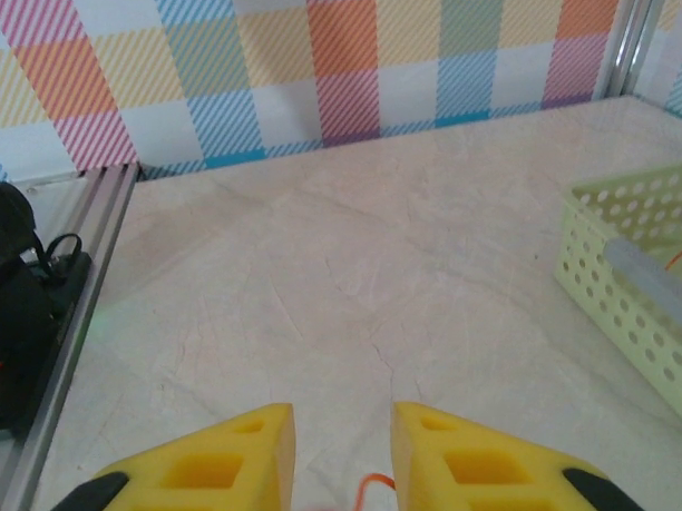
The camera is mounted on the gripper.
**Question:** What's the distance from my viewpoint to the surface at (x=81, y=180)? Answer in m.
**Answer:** The depth is 0.57 metres.

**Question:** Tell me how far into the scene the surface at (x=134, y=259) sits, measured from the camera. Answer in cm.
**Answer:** 43 centimetres.

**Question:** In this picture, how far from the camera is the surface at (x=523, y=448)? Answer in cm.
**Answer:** About 7 centimetres from the camera.

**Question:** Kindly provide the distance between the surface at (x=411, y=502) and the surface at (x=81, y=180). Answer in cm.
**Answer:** I get 63 centimetres.

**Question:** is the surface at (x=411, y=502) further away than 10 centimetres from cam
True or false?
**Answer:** false

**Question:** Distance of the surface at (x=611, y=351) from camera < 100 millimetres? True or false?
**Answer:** false

